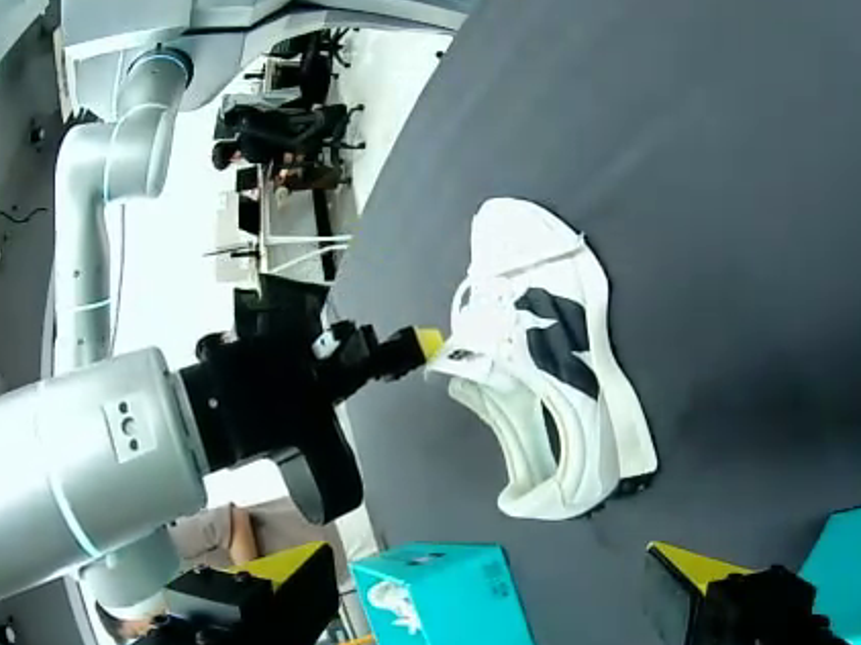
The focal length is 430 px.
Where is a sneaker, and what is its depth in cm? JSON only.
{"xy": [527, 358], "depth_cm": 31.1}
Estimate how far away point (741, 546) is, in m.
0.264
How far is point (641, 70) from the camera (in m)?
0.261
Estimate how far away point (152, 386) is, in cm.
15.7
